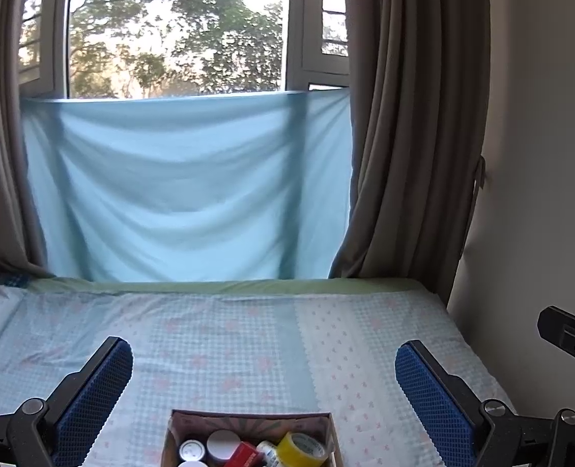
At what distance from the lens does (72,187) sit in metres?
1.002

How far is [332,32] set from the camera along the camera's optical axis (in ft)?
3.107

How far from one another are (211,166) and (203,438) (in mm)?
853

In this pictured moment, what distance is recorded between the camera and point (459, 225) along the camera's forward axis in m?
1.007

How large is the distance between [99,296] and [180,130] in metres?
0.624

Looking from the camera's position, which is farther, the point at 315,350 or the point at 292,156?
the point at 292,156

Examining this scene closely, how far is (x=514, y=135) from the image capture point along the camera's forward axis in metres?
0.776

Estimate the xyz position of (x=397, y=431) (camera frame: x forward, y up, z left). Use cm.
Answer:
(56.8, -43.4, -25.4)

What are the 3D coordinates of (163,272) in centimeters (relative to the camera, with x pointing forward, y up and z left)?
(119.0, -15.3, 50.0)

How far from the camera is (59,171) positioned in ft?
3.167

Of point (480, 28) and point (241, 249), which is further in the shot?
point (241, 249)

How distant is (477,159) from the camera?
2.992 feet

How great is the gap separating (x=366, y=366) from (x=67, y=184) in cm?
121.3

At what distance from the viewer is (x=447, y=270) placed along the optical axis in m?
1.084

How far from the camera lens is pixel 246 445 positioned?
46.5cm

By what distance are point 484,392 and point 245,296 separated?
772 mm

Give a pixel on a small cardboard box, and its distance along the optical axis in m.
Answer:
[328, 429], 0.515 m

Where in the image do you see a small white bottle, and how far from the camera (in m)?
[271, 453], 0.481 m

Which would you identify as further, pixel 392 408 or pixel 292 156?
pixel 292 156

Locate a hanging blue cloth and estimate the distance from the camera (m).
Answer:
(189, 184), 1.073 m

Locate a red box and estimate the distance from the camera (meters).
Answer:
(238, 466), 0.440 meters

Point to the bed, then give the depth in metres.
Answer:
(213,338), 0.800 metres

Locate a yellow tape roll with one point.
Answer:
[302,452]
